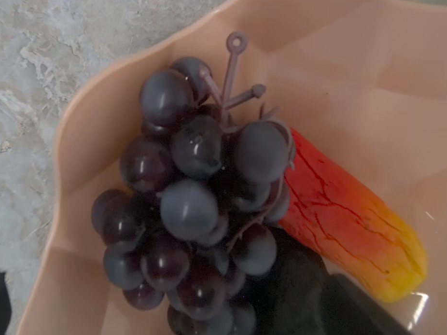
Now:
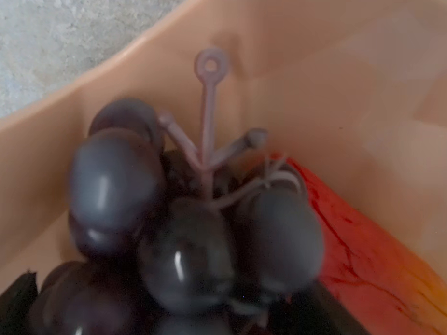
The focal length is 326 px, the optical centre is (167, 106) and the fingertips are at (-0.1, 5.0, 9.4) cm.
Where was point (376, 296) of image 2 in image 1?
[341, 213]
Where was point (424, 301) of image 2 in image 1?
[373, 215]
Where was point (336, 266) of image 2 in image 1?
[314, 193]
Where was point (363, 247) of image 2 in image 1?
[332, 180]
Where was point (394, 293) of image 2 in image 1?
[353, 210]
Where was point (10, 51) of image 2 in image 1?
[93, 30]
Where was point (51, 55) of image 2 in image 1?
[121, 34]
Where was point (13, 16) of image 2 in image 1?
[97, 4]
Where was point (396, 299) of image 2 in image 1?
[354, 214]
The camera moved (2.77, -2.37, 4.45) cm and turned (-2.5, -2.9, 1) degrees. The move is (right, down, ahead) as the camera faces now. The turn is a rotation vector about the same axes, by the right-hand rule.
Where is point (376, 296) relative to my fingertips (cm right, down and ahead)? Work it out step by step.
Match in image 1: (341, 213)
Lens distortion: small
With the camera's turn undone = (341, 213) rotated by (2.5, 2.9, -1) degrees = (362, 197)
Shift in y = 197 − 296 = -99 px
Pixels from centre = 197 − 106 = 91 px
Depth = (focal length × move down − pixels from centre × move ahead) / shift = (326 × (-2.37) − 91 × 4.45) / (-99) = (-772.62 − 404.95) / (-99) = -1177.57 / (-99) = 11.9 cm
Right of the camera ≈ 7.7 cm
Down from the camera ≈ 6.5 cm
Offset = (right, down, depth) − fingertips = (7.7, 6.5, 11.9) − (-0.1, 5.0, 9.4) = (7.8, 1.5, 2.5) cm
If I closed now, would that point be between the fingertips? no
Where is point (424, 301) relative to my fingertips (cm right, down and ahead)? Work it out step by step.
Match in image 1: (373, 215)
Lens distortion: small
With the camera's turn undone = (373, 215) rotated by (2.5, 2.9, -1) degrees = (396, 199)
Shift in y = 199 − 301 = -102 px
Pixels from centre = 199 − 106 = 93 px
Depth = (focal length × move down − pixels from centre × move ahead) / shift = (326 × (-2.37) − 93 × 4.45) / (-102) = (-772.62 − 413.85) / (-102) = -1186.47 / (-102) = 11.6 cm
Right of the camera ≈ 9.2 cm
Down from the camera ≈ 6.5 cm
Offset = (right, down, depth) − fingertips = (9.2, 6.5, 11.6) − (-0.1, 5.0, 9.4) = (9.3, 1.5, 2.2) cm
If I closed now, would that point be between the fingertips? no
